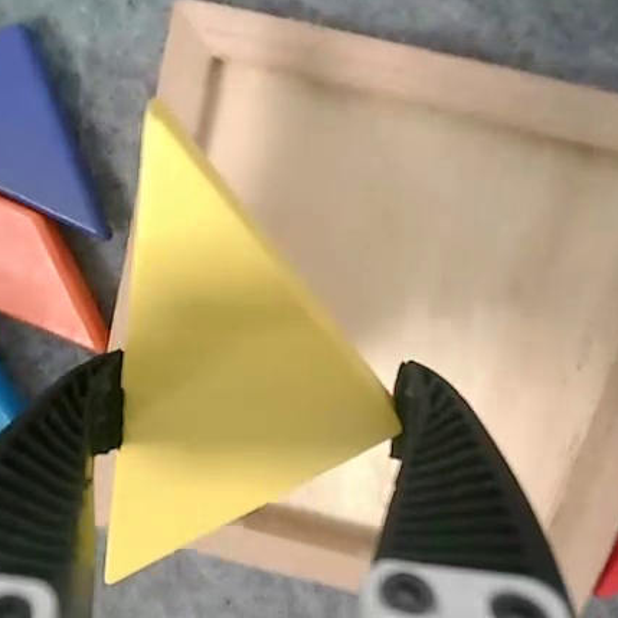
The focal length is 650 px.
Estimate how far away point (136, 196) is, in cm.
14.9
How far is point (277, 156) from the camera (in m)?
0.141
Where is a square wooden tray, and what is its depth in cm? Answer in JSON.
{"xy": [451, 258], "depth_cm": 14.3}
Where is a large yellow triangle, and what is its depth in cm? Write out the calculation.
Location: (221, 360)
Edges: (124, 341), (363, 360)
Apparent span = √((363 − 124)² + (360 − 341)²) = 240 px
Real span ≈ 4.1 cm
Distance = focal length × real span ÷ apparent span = 650 × 4.1 ÷ 240 = 11.1 cm
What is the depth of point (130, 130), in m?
0.146
